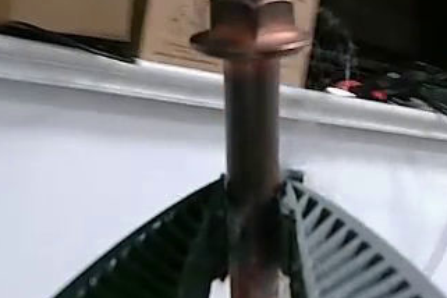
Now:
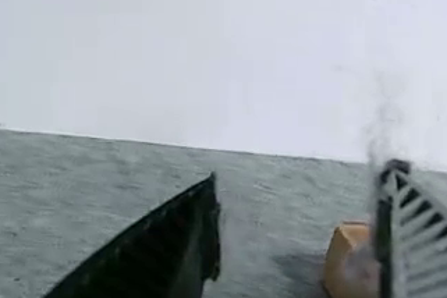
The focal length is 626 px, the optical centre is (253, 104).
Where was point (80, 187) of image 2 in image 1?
out of view
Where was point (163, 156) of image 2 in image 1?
out of view
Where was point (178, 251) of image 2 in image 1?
on the gripper
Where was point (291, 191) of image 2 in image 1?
out of view
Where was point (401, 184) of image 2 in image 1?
on the gripper
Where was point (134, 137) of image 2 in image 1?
out of view
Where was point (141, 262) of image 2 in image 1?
on the gripper
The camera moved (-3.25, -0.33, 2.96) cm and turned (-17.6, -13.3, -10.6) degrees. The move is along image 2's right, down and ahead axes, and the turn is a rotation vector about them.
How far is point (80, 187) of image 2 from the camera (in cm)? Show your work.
Match in image 1: out of view, so can't triangulate
Estimated depth ≈ 41.0 cm
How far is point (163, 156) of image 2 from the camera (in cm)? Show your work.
Match in image 1: out of view, so can't triangulate
Estimated depth ≈ 48.3 cm
